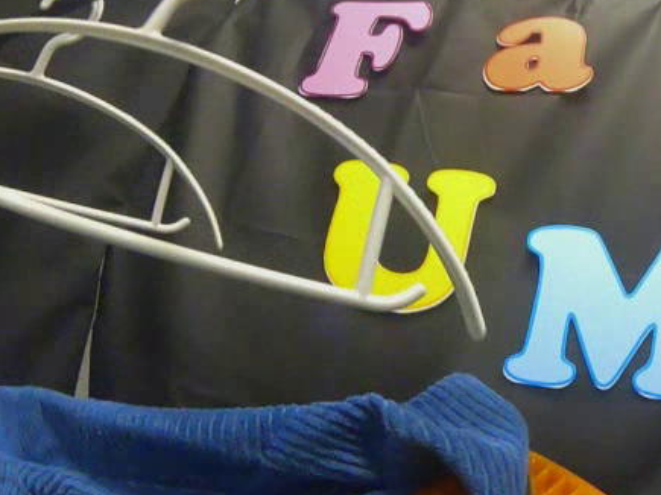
1. Find the real distance, not the image one, between the garment at [170, 463] and the point at [602, 252].
0.631 m.
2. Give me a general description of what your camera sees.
White plastic hangers stretch in from the left in front of a creased black backdrop decorated with colorful cut-out letters. Ribbed blue fabric lies along the bottom, with something orange partly visible beside it.
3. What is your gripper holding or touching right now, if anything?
Nothing that can be seen.
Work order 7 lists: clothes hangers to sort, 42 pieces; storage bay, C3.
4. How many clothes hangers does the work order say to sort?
42 pieces
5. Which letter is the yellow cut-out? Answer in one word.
U
